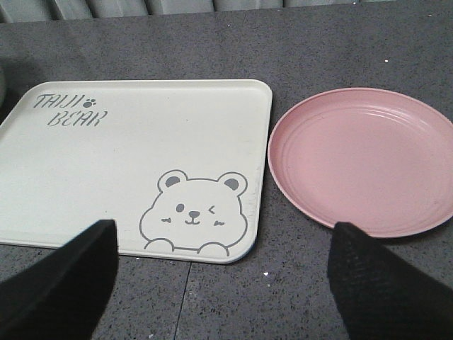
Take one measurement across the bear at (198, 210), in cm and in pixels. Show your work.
True size ~ 10.4 cm
Edges: (151, 206), (244, 215)
Apparent size = sqrt((244 - 151)**2 + (215 - 206)**2) = 93 px
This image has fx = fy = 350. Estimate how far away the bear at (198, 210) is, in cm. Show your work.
Depth = focal length * true size / apparent size = 350 * 10.4 / 93 = 39.1 cm
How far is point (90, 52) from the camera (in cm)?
62.5
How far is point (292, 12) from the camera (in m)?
0.622
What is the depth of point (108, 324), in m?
0.318
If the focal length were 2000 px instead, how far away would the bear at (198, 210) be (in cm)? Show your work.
Depth = focal length * true size / apparent size = 2000 * 10.4 / 93 = 223.7 cm
